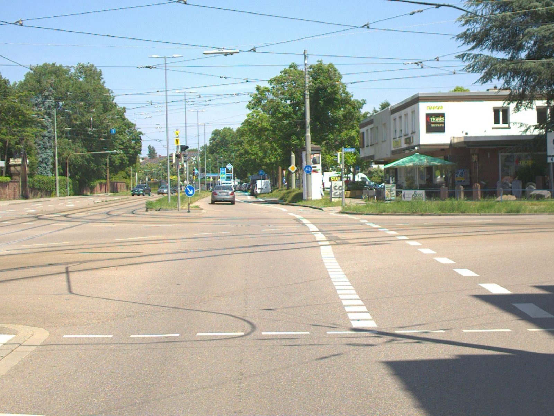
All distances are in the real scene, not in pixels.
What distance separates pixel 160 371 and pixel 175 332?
245 centimetres

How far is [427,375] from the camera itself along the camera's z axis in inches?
377

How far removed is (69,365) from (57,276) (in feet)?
30.7

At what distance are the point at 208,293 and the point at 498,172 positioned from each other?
196 feet

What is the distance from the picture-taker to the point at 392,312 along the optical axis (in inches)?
543

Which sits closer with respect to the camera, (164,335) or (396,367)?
(396,367)

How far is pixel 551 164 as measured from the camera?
227 feet

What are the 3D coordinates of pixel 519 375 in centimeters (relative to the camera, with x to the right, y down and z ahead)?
(194, 133, 951)

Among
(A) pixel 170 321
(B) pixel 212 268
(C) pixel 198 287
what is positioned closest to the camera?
(A) pixel 170 321

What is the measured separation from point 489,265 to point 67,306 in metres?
8.93

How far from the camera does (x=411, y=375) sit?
374 inches

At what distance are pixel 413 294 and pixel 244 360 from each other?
6.06 m

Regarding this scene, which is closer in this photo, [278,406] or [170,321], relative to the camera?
[278,406]

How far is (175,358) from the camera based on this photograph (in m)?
10.4

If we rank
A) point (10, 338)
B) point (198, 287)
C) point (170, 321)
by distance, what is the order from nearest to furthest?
1. point (10, 338)
2. point (170, 321)
3. point (198, 287)

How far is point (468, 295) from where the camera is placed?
1580 centimetres

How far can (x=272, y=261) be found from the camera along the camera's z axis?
22.7 meters

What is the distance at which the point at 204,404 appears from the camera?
27.2ft

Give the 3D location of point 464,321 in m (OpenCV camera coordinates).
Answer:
(2.04, 1.22, 12.97)

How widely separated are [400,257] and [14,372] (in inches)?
562

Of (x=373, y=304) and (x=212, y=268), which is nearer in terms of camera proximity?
(x=373, y=304)

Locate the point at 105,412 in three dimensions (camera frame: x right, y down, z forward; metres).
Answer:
(-1.16, 1.38, 8.03)

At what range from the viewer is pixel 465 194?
64228 mm
